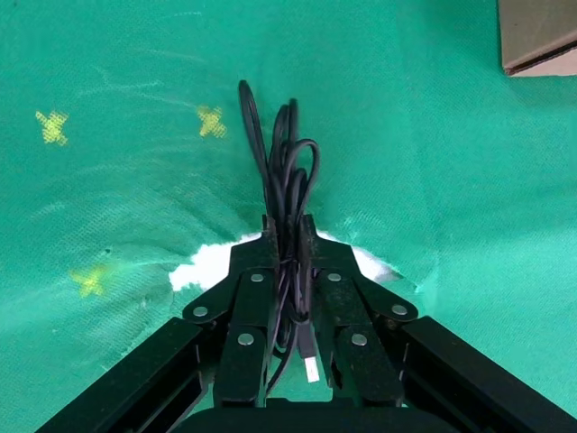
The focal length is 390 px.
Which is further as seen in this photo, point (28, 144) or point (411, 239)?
point (411, 239)

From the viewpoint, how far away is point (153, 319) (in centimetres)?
17.7

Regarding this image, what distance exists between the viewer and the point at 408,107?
0.641 feet

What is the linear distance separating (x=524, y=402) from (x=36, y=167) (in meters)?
0.188

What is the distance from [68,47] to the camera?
166 mm

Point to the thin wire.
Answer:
(283, 172)

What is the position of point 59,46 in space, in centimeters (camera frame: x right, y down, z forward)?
(-10.1, -7.5, 16.5)

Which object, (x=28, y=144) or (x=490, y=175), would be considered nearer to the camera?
(x=28, y=144)

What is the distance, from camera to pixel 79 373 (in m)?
0.171

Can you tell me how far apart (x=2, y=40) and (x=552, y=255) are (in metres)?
0.282

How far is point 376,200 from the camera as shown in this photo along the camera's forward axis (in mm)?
193

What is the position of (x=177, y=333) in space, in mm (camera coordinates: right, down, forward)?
(-27, 28, 92)

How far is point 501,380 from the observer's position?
0.266ft

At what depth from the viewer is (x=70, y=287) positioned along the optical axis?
169 mm

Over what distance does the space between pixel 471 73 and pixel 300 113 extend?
0.089 m

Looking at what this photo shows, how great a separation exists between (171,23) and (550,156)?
0.199 meters

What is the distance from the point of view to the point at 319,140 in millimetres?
188
